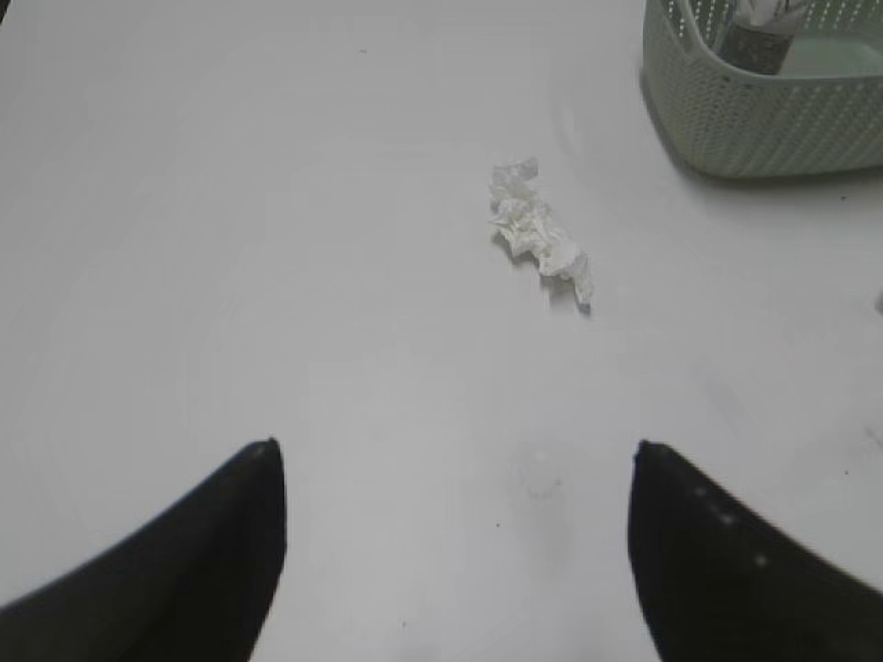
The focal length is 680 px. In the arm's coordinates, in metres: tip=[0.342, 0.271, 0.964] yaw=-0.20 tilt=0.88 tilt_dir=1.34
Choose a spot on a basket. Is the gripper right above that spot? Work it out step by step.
Basket: pixel (807, 120)
Where the gripper would land: (434, 619)
Error right in the image: about 0.196 m
Error up in the image: about 0.244 m
Image right, in the arm's axes = (cos(yaw), sin(yaw)) = (cos(-0.20), sin(-0.20)) = (0.980, -0.199)
Image up, in the arm's axes = (-sin(yaw), cos(yaw)) = (0.199, 0.980)
Move = error right * image right + error up * image up = 0.196 * (0.980, -0.199) + 0.244 * (0.199, 0.980) = (0.241, 0.200) m
Target = tip + move = (0.342, 0.271) + (0.241, 0.200) = (0.583, 0.471) m
Distance to move = sqrt(0.241^2 + 0.200^2) = 0.313 m
Lined up (within 0.02 m)? 0.313 >= 0.02, so no
